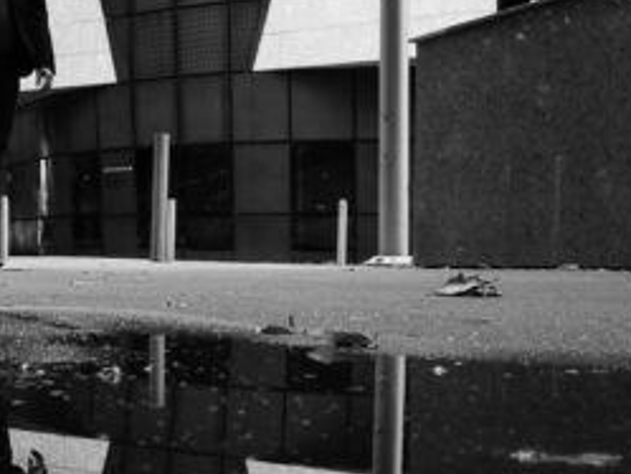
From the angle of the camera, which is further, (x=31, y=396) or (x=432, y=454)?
(x=31, y=396)

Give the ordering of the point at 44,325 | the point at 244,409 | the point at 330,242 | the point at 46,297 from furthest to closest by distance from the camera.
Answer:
the point at 330,242 > the point at 46,297 > the point at 44,325 > the point at 244,409

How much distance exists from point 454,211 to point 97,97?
27.4 metres

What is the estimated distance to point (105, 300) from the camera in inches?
253

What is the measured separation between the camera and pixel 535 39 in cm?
1066

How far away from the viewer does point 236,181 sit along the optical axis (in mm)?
35478

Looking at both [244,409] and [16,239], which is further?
[16,239]

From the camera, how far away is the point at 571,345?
4.18 m

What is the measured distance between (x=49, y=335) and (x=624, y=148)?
21.2ft

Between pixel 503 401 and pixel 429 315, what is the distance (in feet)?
8.72

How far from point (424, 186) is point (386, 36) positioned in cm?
169

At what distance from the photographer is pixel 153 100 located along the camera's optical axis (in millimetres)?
36565

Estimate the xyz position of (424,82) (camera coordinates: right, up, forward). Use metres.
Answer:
(0.98, 1.41, 12.56)

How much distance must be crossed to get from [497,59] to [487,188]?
1.06 m

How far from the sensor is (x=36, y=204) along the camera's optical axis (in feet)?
134

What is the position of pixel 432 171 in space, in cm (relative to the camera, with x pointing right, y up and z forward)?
(103, 59, 1240)

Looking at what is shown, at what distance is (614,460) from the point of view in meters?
2.13

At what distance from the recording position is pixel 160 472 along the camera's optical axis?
1.79 meters

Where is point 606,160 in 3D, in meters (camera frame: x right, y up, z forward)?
(2.05, 0.54, 9.99)

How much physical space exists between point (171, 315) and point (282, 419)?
2.91 meters

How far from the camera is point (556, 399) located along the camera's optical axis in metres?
2.89

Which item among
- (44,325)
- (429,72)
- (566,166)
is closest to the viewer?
(44,325)

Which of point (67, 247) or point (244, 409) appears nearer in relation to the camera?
point (244, 409)
